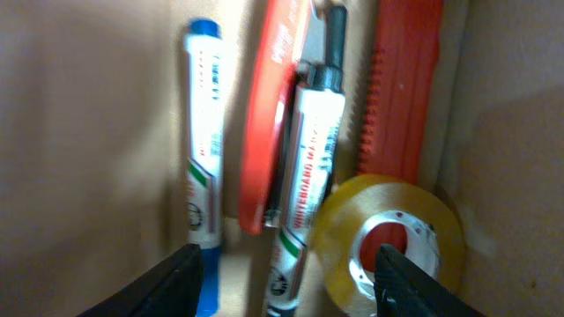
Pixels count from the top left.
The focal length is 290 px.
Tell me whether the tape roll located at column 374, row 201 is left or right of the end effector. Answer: right
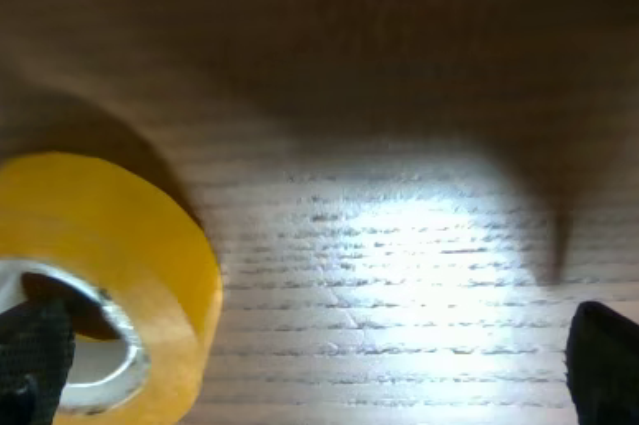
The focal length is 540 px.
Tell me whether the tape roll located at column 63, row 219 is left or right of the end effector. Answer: left
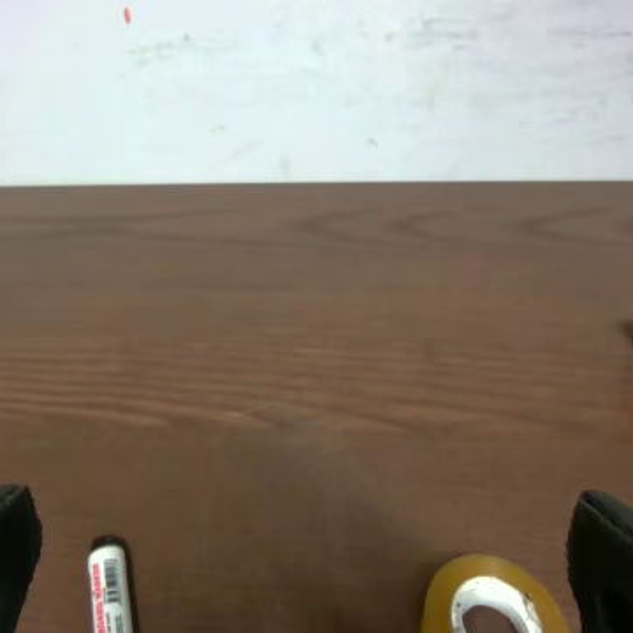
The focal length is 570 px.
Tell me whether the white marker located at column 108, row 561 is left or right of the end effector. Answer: left
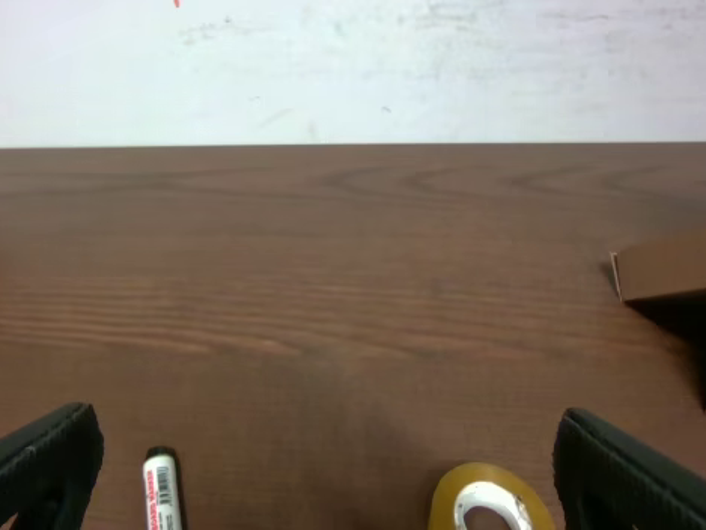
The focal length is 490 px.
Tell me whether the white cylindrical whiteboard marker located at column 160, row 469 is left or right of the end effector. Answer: left
